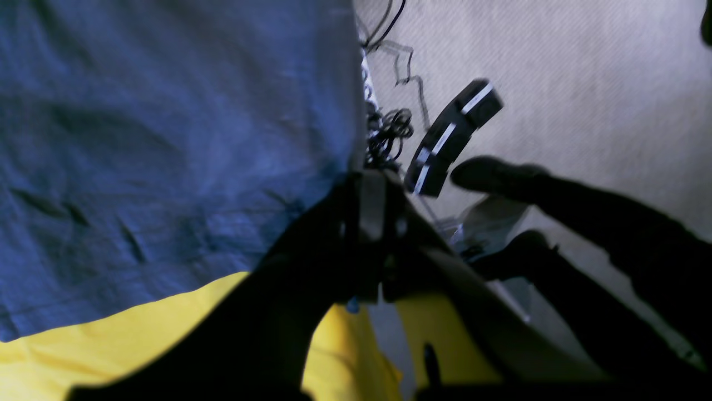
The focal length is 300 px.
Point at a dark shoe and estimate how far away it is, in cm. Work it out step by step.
Position in the image: (483, 174)
Endpoints: (495, 194), (502, 160)
Span in the image = √((502 − 495)² + (194 − 160)²) = 35 px
Physical span ≈ 11.0 cm
Depth = focal length × physical span / span in the image = 300 × 11.0 / 35 = 94.3 cm
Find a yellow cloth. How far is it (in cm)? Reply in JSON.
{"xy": [82, 354], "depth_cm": 17.7}
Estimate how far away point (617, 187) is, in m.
1.104
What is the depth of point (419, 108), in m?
0.879
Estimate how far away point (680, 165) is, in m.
1.097
